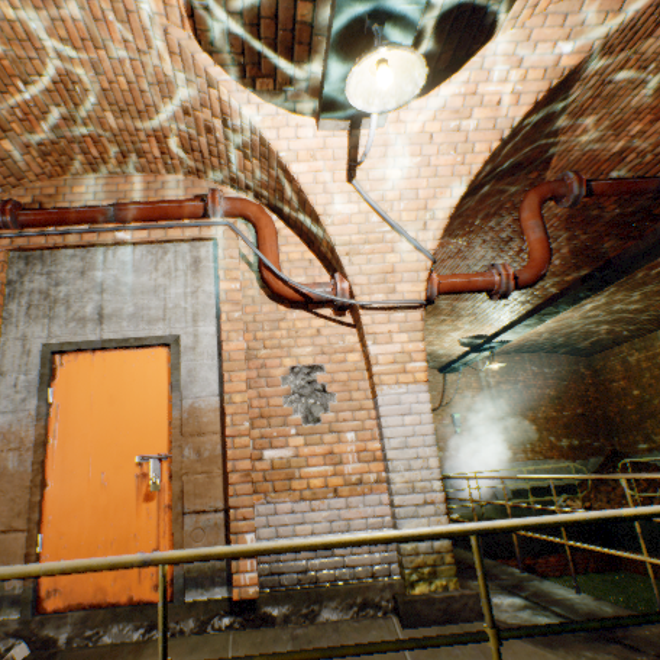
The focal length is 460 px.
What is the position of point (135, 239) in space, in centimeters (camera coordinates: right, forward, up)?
(-191, 435, 89)

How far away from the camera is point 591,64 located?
4.13 meters

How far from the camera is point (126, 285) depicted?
14.0ft

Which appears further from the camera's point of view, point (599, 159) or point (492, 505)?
point (492, 505)

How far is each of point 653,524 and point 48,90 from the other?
13208 mm

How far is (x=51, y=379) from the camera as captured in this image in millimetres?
3945

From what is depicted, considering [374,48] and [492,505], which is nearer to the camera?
[374,48]

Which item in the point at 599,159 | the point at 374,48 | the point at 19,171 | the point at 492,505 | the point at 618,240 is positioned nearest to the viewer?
the point at 374,48

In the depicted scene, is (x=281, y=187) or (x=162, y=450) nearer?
(x=162, y=450)

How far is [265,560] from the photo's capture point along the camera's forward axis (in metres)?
3.81

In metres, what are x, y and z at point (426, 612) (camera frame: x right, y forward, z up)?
(0.71, 3.60, -2.14)

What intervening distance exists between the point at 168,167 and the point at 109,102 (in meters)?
0.92

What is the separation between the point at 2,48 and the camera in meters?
3.22

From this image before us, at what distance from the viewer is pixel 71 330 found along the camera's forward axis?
4.08 meters

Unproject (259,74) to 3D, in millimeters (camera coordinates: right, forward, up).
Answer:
(-556, 3545, 1975)

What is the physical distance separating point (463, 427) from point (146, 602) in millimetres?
12438

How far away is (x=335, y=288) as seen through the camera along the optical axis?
14.4 ft

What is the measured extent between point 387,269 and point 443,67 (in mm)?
1668

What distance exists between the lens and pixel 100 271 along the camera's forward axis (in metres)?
4.29

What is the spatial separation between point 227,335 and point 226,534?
1.70m

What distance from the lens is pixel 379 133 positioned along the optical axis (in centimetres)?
400

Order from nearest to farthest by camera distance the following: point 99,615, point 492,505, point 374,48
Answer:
point 374,48
point 99,615
point 492,505

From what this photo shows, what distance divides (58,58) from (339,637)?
4.87 metres
